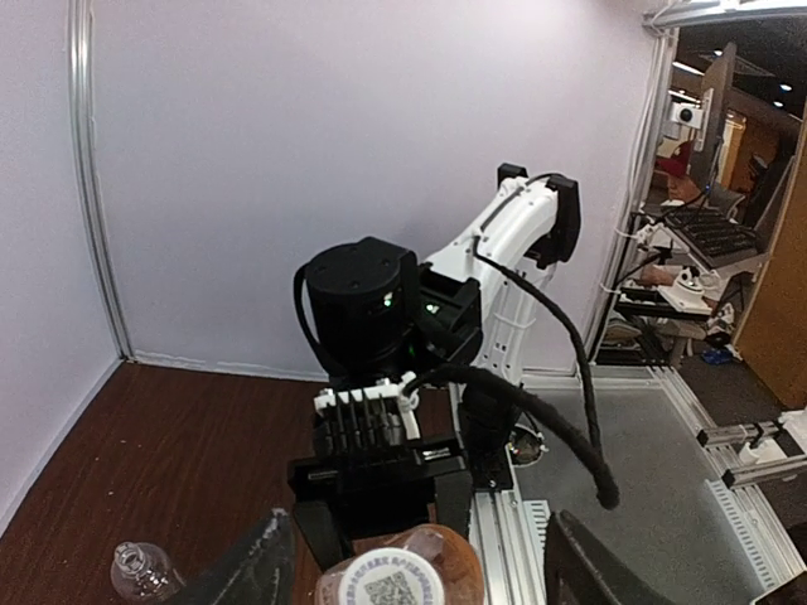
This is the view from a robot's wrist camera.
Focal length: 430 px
When painting this scene from back to front, would the bottle @ (144, 576) be painted before the white cap @ (396, 574)? Return JSON. Answer: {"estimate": "yes"}
If a background remover erased everything farther away than the nearer of the bottle @ (144, 576) and the white cap @ (396, 574), would the bottle @ (144, 576) survive? Return JSON. Answer: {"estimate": "no"}
Would the claim 'the bottle @ (144, 576) sits to the left of the white cap @ (396, 574) from the camera's view' be a mistake? Return JSON. Answer: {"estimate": "no"}
If my eyes are on the bottle @ (144, 576) and I'm where the camera is, should I glance left or right to spot the white cap @ (396, 574)? Return JSON. Answer: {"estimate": "right"}
